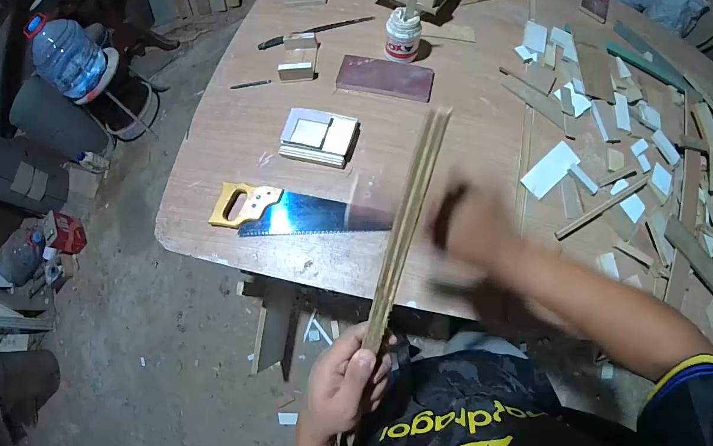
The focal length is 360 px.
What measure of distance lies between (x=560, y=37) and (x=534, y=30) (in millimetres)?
78

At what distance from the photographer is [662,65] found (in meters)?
0.803

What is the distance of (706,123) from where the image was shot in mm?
665

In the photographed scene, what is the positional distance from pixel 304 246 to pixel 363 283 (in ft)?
0.464

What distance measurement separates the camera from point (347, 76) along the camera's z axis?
2.643 feet

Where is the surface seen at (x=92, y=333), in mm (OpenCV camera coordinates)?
(-1427, 515, 1481)

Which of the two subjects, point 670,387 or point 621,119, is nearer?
point 670,387

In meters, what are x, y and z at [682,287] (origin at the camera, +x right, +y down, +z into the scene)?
(0.840, 0.142, 0.646)

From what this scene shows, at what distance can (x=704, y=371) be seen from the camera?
19.0 cm

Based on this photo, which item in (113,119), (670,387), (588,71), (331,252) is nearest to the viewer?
(670,387)

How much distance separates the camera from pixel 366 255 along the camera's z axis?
2.350ft

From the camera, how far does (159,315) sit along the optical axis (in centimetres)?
148.1

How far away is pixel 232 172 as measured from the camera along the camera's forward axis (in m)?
0.777

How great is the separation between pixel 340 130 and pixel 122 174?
155.9 centimetres

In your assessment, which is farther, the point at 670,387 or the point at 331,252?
the point at 331,252

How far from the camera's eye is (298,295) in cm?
142.2

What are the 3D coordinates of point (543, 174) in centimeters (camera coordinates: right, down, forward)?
(41.3, -11.9, 73.2)

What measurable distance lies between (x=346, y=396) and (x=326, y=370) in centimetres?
3.0

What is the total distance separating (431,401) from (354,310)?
0.974 metres

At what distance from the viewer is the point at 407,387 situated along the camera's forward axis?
45.9 cm

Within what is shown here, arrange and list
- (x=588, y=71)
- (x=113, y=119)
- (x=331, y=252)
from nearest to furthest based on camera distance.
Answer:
(x=331, y=252), (x=588, y=71), (x=113, y=119)

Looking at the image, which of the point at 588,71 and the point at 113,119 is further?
the point at 113,119

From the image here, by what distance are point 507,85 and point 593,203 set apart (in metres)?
0.358
